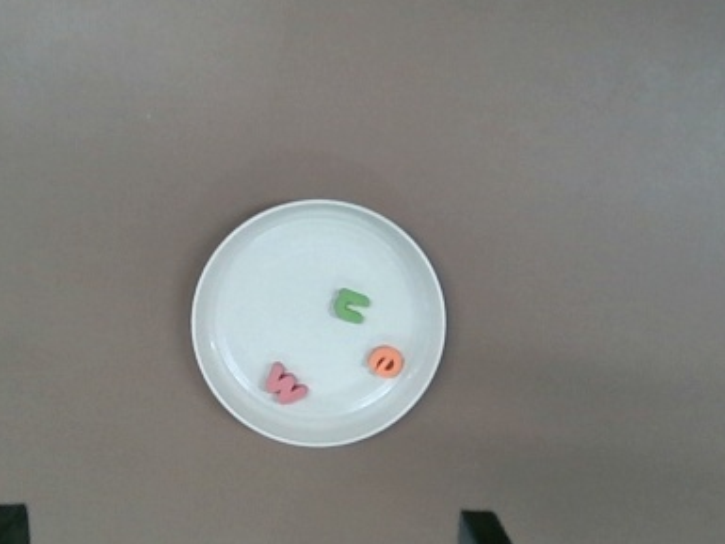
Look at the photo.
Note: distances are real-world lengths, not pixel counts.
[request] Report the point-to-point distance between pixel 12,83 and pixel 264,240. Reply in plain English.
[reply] Pixel 12,83 and pixel 264,240 sit about 23.3 cm from each other.
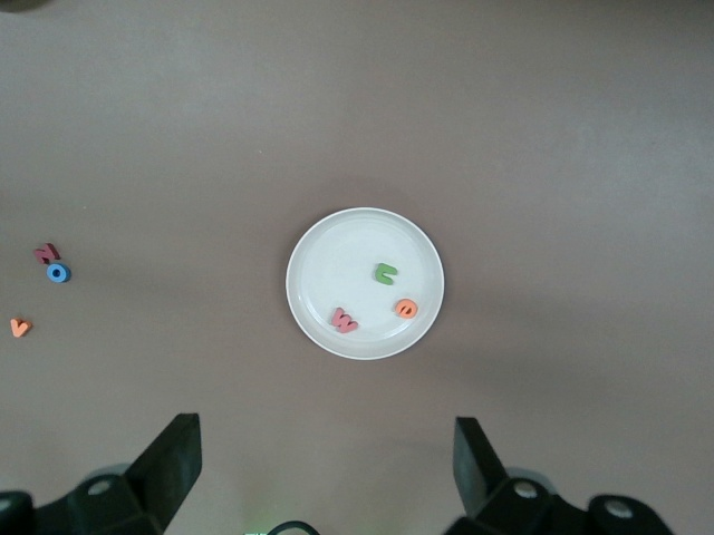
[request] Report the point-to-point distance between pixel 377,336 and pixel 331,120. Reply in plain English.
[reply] Pixel 377,336 and pixel 331,120 sit about 28.0 cm from each other.
